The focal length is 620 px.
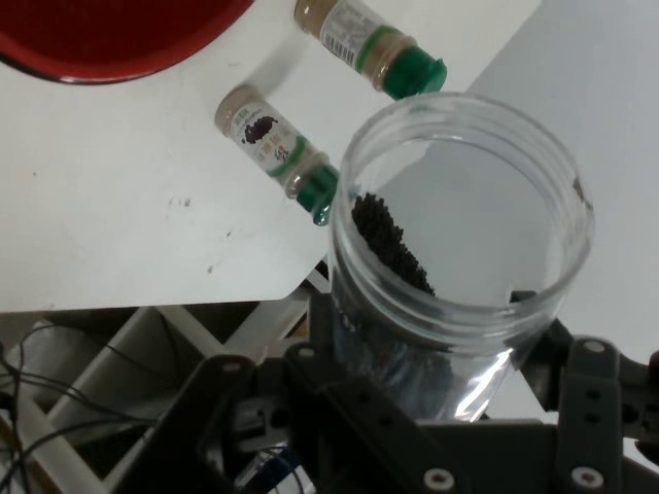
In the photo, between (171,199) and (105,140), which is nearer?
(105,140)

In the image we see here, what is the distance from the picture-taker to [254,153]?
1.333 ft

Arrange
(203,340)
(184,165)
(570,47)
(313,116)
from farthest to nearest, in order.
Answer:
(203,340), (570,47), (313,116), (184,165)

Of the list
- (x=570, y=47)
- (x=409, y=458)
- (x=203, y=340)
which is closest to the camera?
(x=409, y=458)

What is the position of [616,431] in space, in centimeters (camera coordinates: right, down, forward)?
(4.8, 3.1, 10.6)

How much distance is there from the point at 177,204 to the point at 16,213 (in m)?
0.132

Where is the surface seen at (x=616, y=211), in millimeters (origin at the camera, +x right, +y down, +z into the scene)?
(376, -46, 825)

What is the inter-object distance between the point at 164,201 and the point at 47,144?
12.5 cm

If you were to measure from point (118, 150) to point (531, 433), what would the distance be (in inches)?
12.23

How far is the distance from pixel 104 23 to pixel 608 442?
0.221 m

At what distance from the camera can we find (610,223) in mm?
828

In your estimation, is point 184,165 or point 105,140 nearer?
point 105,140

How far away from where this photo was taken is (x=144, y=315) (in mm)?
1292

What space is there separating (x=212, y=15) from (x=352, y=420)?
202mm

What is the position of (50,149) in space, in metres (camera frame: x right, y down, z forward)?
(-0.144, -0.050, 0.324)

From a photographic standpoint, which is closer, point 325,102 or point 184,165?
point 184,165

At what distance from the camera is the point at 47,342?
4.690 feet

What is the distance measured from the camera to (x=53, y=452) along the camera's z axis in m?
0.761

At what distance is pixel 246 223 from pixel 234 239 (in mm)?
19

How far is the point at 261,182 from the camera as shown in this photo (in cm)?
53.7

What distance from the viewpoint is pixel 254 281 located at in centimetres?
70.4

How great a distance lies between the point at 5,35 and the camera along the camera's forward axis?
0.620 ft

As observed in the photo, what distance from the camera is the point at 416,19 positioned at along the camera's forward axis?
1.789 ft
